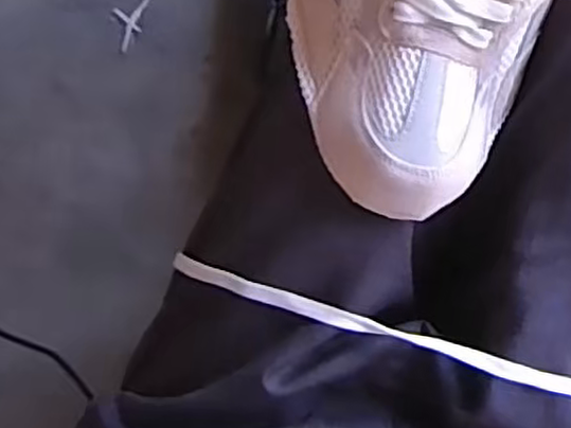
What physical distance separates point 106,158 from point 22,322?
20.9 cm

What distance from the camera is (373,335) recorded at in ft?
1.25

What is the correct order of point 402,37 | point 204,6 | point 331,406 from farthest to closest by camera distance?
point 204,6 → point 331,406 → point 402,37

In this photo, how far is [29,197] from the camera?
2.895 feet

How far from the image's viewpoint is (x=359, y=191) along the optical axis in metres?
0.35

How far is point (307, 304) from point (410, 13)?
0.15 m

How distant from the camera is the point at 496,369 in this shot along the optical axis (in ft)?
1.17

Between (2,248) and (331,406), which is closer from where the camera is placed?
(331,406)

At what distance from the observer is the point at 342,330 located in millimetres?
373

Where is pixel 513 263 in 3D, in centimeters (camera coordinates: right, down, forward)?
(11.4, 2.4, 36.0)

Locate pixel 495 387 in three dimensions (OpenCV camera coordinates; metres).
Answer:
(0.105, 0.087, 0.355)

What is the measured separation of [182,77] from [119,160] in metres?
0.12

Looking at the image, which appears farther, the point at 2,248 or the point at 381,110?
the point at 2,248

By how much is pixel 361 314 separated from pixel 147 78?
1.853 ft

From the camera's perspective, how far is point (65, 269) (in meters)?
0.90

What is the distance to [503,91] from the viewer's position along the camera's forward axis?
0.37 meters

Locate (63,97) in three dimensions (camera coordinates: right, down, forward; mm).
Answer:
(-229, -119, 875)

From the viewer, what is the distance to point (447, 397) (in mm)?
375

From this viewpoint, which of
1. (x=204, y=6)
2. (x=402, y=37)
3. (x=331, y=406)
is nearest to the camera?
(x=402, y=37)

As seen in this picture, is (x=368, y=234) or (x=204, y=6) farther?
(x=204, y=6)

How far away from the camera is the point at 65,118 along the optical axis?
0.88 meters

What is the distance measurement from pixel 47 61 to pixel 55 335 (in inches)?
11.78

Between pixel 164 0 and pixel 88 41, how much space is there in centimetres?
9.1
